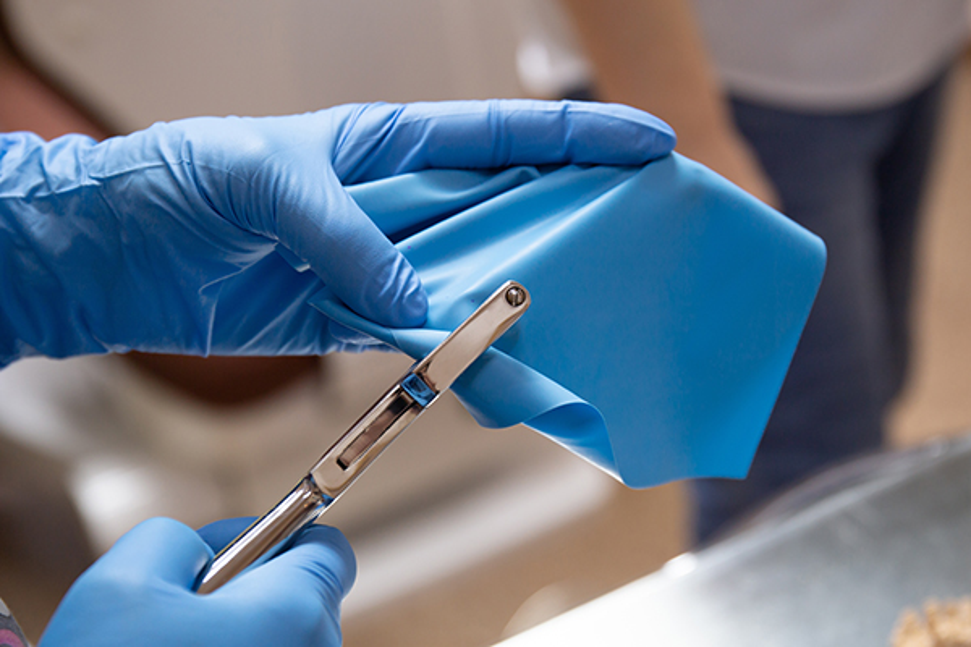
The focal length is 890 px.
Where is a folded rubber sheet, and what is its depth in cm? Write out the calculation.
Pixel: (607, 304)
Opposite edges: (355, 198), (787, 363)
Size in pixels = √((787 − 355)² + (363 − 198)²) = 462 px
True size ≈ 11.5 cm
Distance from the camera = focal length × true size ÷ size in pixels = 890 × 11.5 ÷ 462 = 22.2 cm
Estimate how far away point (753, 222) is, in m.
0.226
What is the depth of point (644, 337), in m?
0.224
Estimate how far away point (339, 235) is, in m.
0.210
